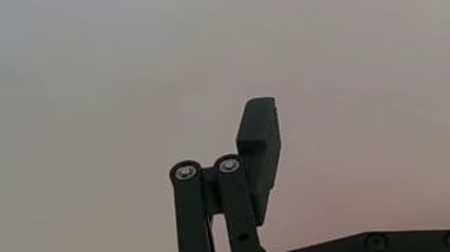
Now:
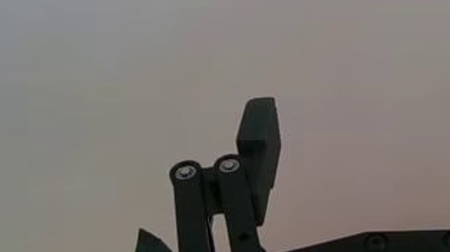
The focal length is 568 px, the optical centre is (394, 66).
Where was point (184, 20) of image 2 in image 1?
[97, 16]
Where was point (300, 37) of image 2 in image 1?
[231, 31]
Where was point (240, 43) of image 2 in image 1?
[163, 39]
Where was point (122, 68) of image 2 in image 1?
[27, 70]
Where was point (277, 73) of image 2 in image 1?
[207, 70]
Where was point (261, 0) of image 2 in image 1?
out of view
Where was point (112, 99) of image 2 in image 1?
[18, 105]
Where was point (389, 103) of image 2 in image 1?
[333, 98]
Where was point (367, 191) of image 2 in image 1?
[313, 191]
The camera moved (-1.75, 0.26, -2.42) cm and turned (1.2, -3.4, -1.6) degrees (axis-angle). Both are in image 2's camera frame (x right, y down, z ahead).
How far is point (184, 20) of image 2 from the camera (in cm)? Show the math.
Match in image 1: (97, 16)
Lens distortion: small
With the camera's turn undone = (97, 16) rotated by (-1.2, 3.4, 1.6) degrees = (140, 22)
Disparity in x = 140 − 184 = -44 px
Pixels from centre = 140 − 394 = -254 px
Depth = (focal length × move right − pixels from centre × move ahead) ÷ disparity = (568 × (-1.75) − (-254) × (-2.42)) ÷ (-44) = (-994 − 614.68) ÷ (-44) = -1608.68 ÷ (-44) = 36.6 cm
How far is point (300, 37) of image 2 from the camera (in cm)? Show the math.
Match in image 1: (231, 31)
Lens distortion: small
With the camera's turn undone = (231, 31) rotated by (-1.2, 3.4, 1.6) degrees = (268, 39)
Disparity in x = 268 − 300 = -32 px
Pixels from centre = 268 − 394 = -126 px
Depth = (focal length × move right − pixels from centre × move ahead) ÷ disparity = (568 × (-1.75) − (-126) × (-2.42)) ÷ (-32) = (-994 − 304.92) ÷ (-32) = -1298.92 ÷ (-32) = 40.6 cm
